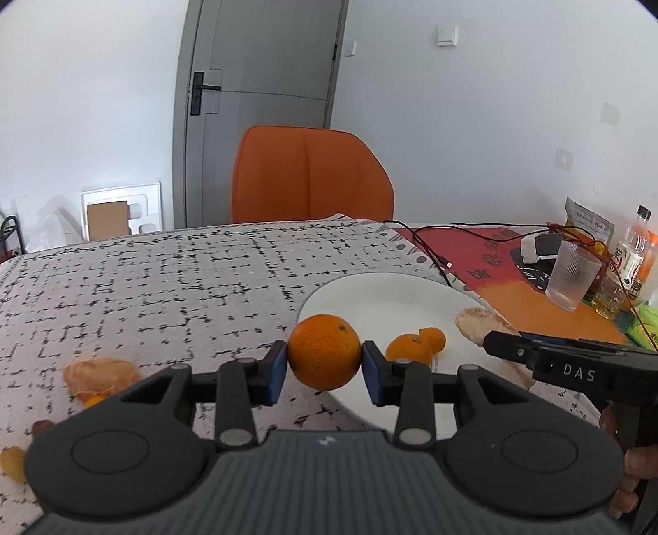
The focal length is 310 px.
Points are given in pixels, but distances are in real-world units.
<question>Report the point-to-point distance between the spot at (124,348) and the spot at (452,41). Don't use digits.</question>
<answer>one hundred twenty-three centimetres</answer>
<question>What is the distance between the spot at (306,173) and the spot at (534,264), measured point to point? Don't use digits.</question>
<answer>sixty-one centimetres</answer>
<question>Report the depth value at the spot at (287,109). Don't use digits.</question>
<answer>one hundred fifty-one centimetres</answer>
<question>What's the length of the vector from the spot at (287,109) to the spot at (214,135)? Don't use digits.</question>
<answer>forty-three centimetres</answer>
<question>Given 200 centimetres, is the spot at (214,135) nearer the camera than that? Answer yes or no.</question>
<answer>yes</answer>
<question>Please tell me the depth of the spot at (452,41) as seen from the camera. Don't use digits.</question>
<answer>seventy-nine centimetres</answer>
